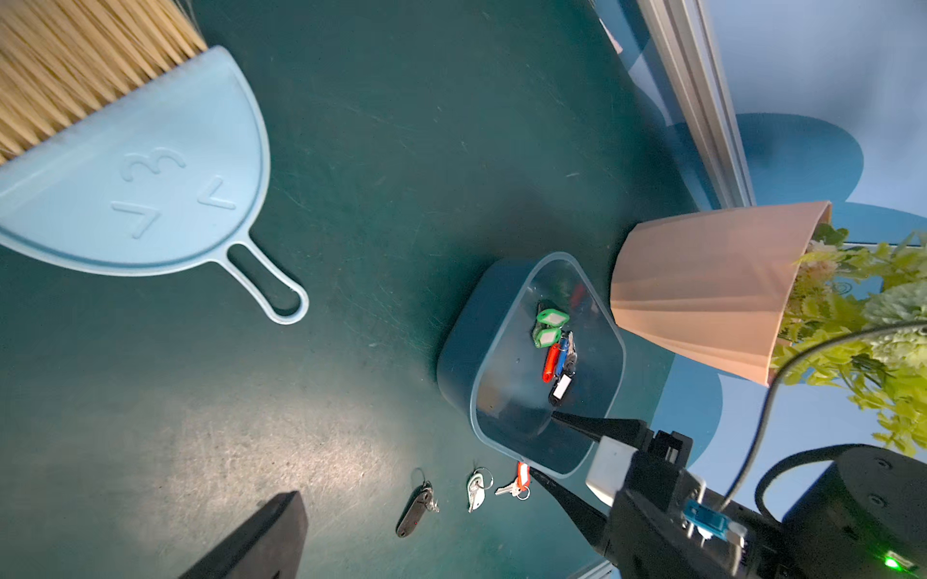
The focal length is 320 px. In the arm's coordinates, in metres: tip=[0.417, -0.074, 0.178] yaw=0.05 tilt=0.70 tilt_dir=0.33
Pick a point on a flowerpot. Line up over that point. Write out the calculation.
Flowerpot: pixel (702, 292)
Spot straight below the gripper: (304, 332)
Gap right in the image ≈ 0.379 m
Gap up in the image ≈ -0.011 m (measured in the arm's xy plane; from this camera angle, the point appears above the landing spot)
Image right, in the arm's axes = (cos(yaw), sin(yaw)) = (cos(0.05), sin(0.05)) = (0.999, 0.050)
Image up, in the arm's axes = (-sin(yaw), cos(yaw)) = (-0.050, 0.999)
Move = gap right × image right + gap up × image up = 0.379 × (0.999, 0.050) + (-0.011) × (-0.050, 0.999) = (0.379, 0.008) m
New position = tip + move = (0.417, -0.074) + (0.379, 0.008) = (0.796, -0.066) m
Distance to move = √(0.379² + 0.008²) = 0.379 m
Lined up to begin with (within 0.02 m)? 0.379 ≥ 0.02, so no
